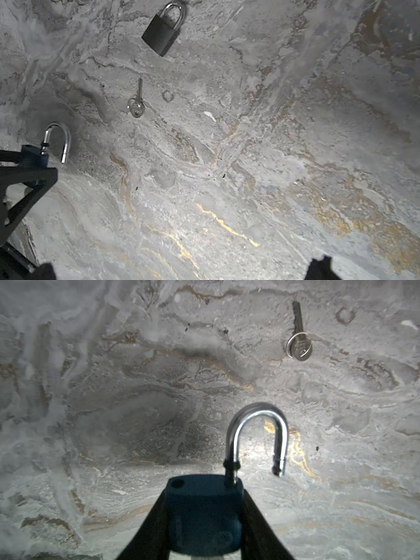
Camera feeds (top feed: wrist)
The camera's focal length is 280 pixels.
Question: Set the gripper width for the dark padlock at (163, 28): how wide is it (millimetres)?
Answer: A grasp on the dark padlock at (163, 28) requires a jaw opening of about 33 millimetres.

Question: Looking at this picture, how long is the dark padlock at (163, 28) (millimetres)?
Answer: The estimated length of the dark padlock at (163, 28) is 55 millimetres.

